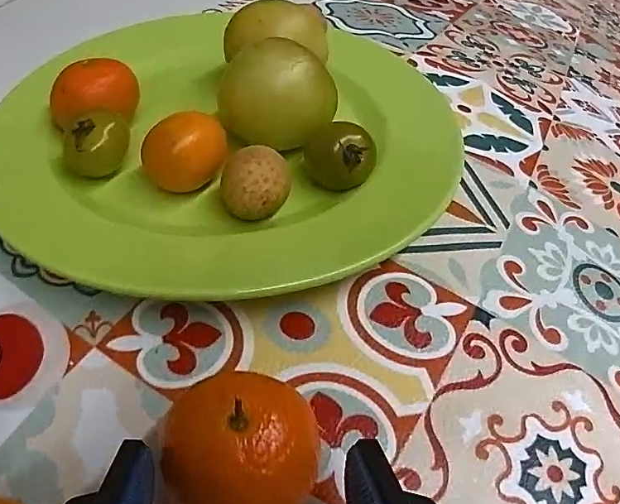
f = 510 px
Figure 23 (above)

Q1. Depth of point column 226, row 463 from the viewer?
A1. ~104 millimeters

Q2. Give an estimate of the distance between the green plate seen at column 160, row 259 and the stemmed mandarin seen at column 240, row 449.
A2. ~77 millimeters

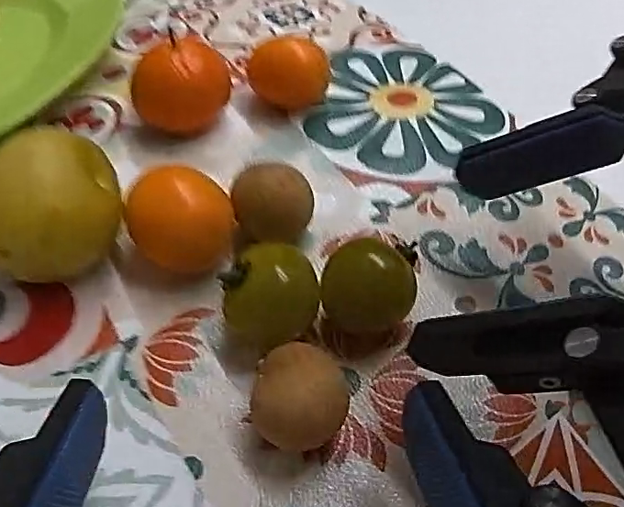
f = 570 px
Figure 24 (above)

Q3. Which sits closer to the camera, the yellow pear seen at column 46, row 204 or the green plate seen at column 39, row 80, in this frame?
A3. the yellow pear

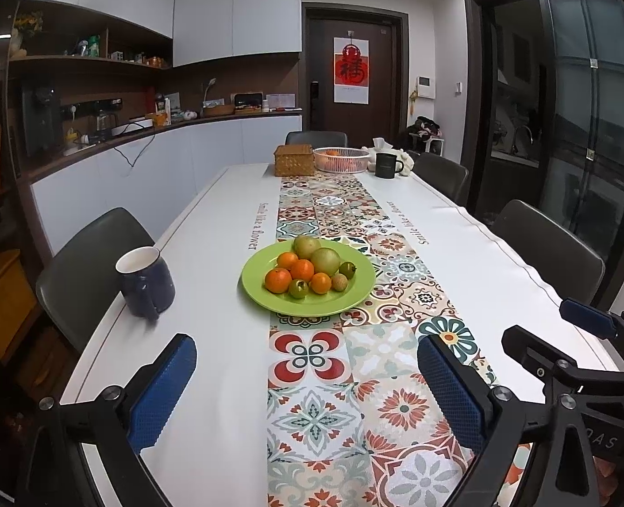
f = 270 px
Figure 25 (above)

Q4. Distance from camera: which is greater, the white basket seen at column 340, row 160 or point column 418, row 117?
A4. point column 418, row 117

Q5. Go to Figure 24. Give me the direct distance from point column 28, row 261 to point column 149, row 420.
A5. ~58 millimeters

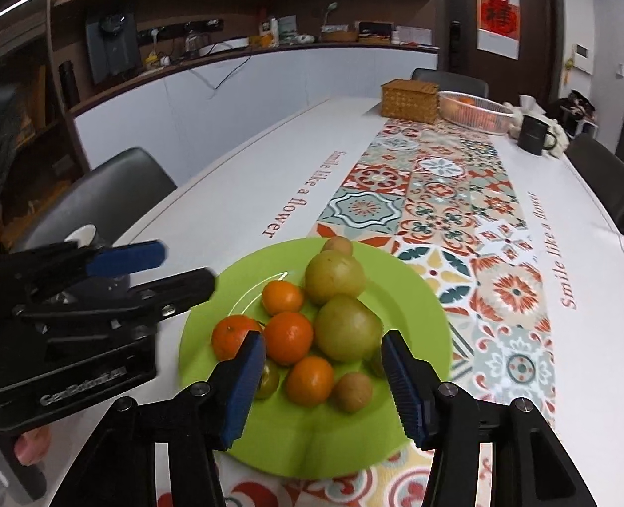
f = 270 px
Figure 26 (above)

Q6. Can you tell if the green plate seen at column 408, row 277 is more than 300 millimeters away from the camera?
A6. no

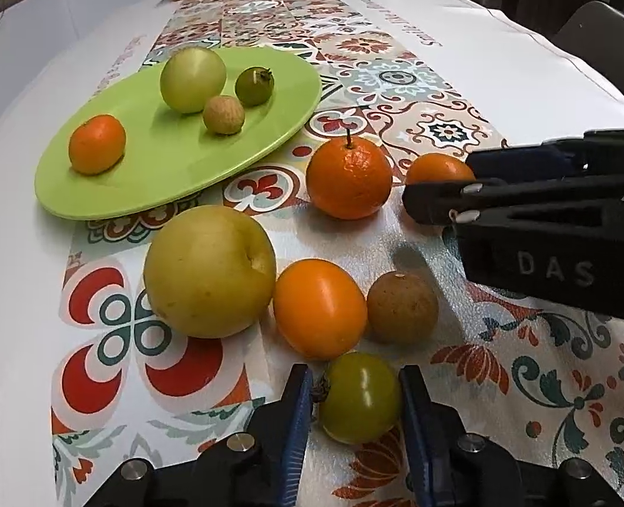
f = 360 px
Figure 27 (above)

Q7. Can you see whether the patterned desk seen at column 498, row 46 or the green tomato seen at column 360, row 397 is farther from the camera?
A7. the patterned desk

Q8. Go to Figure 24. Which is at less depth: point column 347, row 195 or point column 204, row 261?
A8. point column 204, row 261

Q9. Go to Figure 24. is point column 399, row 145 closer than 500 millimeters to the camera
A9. yes

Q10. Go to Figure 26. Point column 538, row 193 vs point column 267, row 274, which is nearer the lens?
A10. point column 267, row 274

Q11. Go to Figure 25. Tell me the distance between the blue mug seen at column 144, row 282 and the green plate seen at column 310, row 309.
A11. ~243 millimeters

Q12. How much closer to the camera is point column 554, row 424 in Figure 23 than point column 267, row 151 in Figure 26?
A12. 395 millimeters

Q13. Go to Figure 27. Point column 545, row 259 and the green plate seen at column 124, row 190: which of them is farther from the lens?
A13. the green plate seen at column 124, row 190

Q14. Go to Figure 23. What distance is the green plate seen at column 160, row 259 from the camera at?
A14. ~161 millimeters

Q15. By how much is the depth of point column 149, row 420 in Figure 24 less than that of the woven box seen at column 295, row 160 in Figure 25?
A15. 882 millimeters

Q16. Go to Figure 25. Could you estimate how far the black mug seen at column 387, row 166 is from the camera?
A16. ~1037 millimeters

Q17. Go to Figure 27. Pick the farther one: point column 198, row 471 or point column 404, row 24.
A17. point column 404, row 24

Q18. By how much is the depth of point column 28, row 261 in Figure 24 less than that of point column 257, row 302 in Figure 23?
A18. 24 millimeters

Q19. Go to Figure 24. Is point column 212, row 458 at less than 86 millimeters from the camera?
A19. no

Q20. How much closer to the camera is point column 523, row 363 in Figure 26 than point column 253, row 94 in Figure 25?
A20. 1802 millimeters

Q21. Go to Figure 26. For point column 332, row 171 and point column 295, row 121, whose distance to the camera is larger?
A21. point column 295, row 121

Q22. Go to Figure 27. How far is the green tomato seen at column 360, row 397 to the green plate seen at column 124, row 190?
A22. ~166 millimeters

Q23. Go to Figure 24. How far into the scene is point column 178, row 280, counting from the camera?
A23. ~179 millimeters

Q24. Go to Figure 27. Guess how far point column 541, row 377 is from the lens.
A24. ~120 millimeters

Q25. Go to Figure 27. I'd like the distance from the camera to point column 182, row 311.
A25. ~114 millimeters

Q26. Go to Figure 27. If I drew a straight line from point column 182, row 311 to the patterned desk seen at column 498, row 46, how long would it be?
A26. ~471 millimeters

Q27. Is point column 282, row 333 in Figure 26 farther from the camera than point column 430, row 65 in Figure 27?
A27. no

